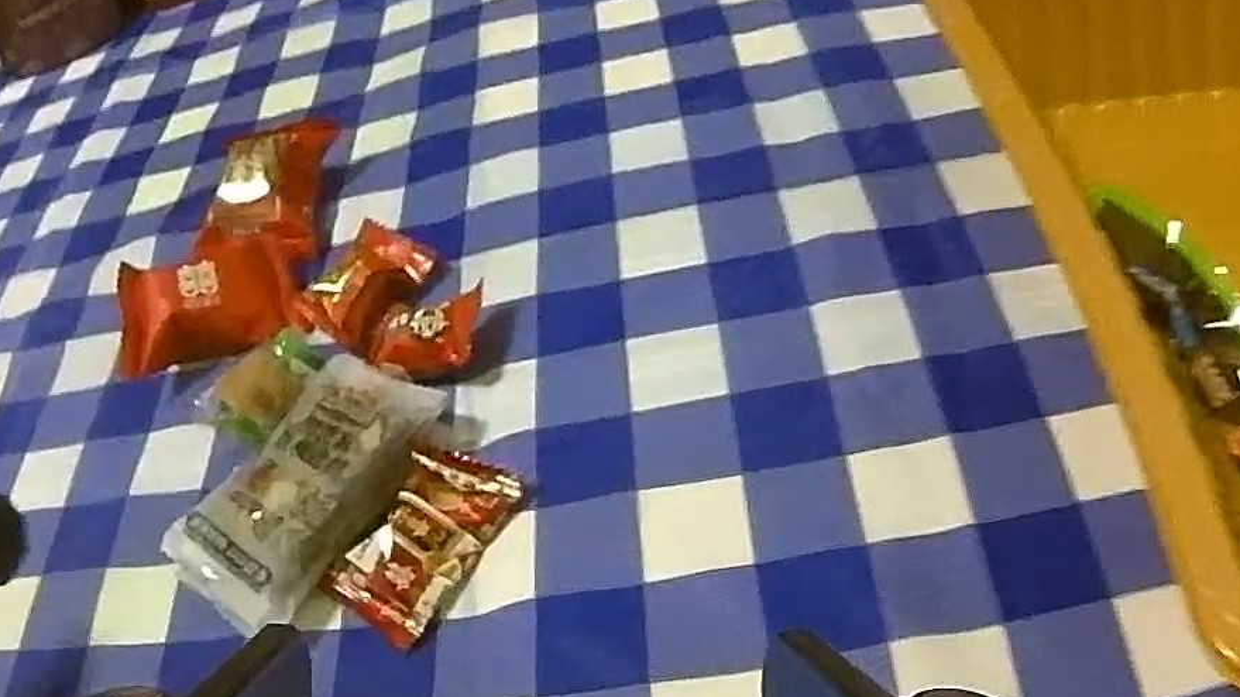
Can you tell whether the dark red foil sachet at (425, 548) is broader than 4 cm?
no
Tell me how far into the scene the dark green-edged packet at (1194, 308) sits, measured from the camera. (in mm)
225 mm
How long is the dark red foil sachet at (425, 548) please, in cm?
5.2 cm
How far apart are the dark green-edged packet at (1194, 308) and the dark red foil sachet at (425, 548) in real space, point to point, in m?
0.207 m
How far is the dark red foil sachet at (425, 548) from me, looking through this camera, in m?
0.271 m
